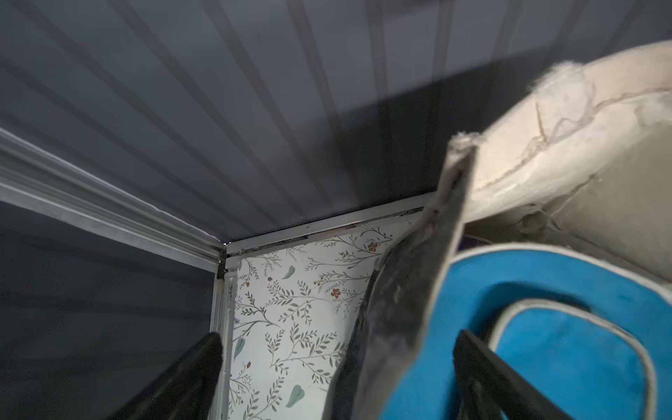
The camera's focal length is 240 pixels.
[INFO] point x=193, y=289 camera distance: 44.0 cm.
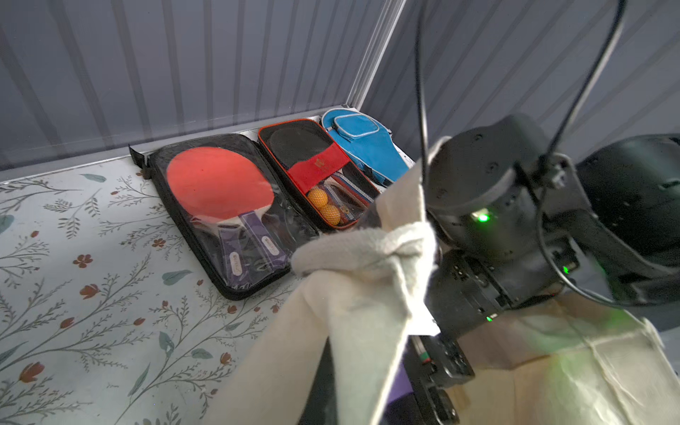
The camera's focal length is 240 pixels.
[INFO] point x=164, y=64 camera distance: 36.9 cm.
